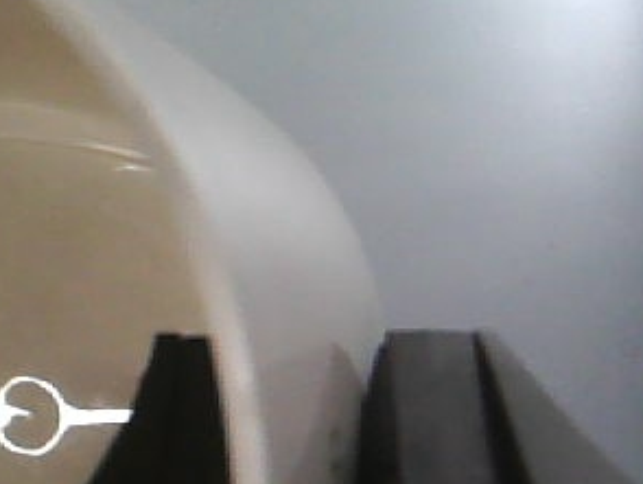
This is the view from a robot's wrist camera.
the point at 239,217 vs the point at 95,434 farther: The point at 95,434
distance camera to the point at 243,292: 8.5 cm
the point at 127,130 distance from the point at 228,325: 8.5 cm
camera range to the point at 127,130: 16.1 cm
